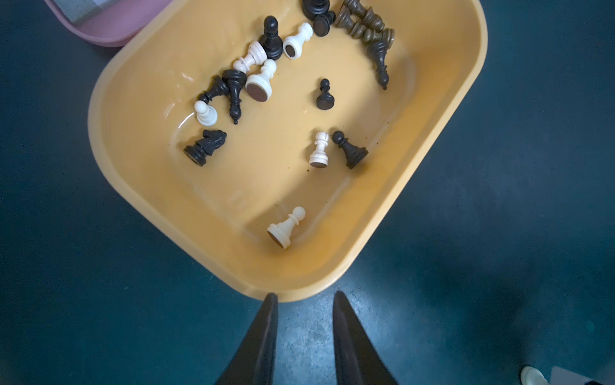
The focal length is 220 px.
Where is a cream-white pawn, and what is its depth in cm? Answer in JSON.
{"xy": [206, 111], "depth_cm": 16.0}
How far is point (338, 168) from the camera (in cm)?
18.9
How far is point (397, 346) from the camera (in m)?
0.188
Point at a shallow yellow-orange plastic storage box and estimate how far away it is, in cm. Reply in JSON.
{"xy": [214, 205], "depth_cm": 16.9}
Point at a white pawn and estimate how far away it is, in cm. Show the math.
Location: (280, 230)
Edges: (275, 241), (298, 206)
Apparent span = sqrt((298 - 275)**2 + (241 - 206)**2) = 42 px
True span ~ 3.2 cm
Distance = focal length * true span / apparent span = 220 * 3.2 / 42 = 16.8 cm
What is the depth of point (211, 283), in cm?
16.9
